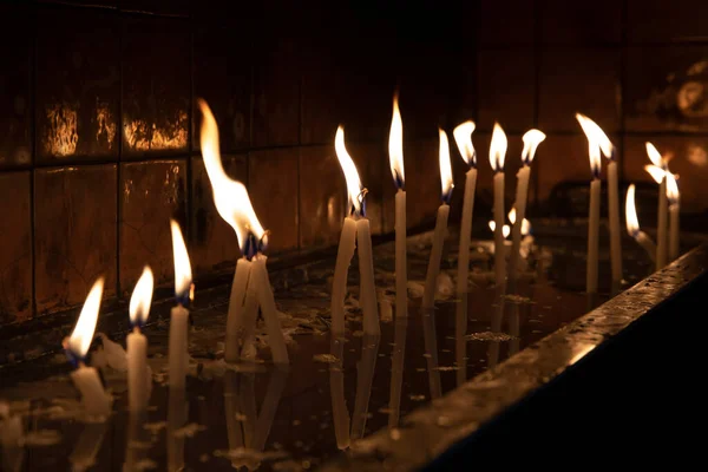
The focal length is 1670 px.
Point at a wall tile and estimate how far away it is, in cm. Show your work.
Position in the image: (77, 85)
Edges: (77, 10), (77, 159)
Size in pixels = 159 - 10 = 149 px
True size ≈ 11.7 cm
Distance = focal length · true size / size in pixels = 1670 · 11.7 / 149 = 131.1 cm
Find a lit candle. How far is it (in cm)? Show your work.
Position in the image: (400, 209)
Edges: (395, 96), (402, 315)
Size in pixels = √((402 - 395)² + (315 - 96)²) = 219 px
True size ≈ 17.3 cm
Distance = focal length · true size / size in pixels = 1670 · 17.3 / 219 = 131.9 cm
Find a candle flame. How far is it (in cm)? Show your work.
Position in the image: (229, 190)
Edges: (197, 100), (254, 254)
Size in pixels = √((254 - 197)² + (254 - 100)²) = 164 px
True size ≈ 11.2 cm
Distance = focal length · true size / size in pixels = 1670 · 11.2 / 164 = 114.0 cm
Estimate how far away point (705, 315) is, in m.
1.521
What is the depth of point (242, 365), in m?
1.167
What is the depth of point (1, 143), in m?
1.229
